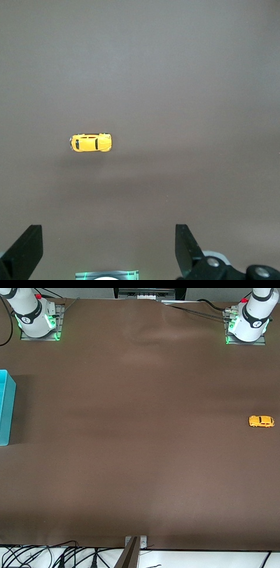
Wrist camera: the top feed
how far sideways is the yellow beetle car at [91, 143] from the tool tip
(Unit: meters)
0.074m to the left.
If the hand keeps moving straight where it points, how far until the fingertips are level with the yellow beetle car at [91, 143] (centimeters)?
~42.3cm.
